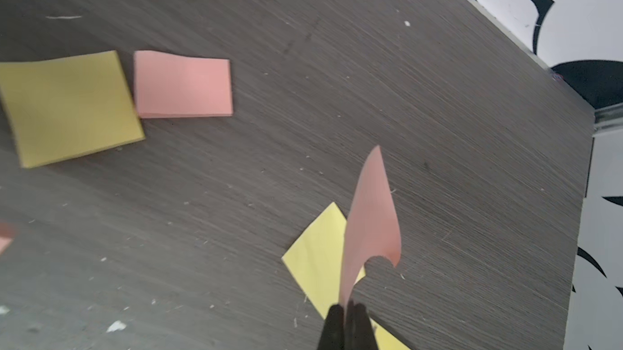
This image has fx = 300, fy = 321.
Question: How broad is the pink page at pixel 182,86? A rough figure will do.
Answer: 5 cm, roughly.

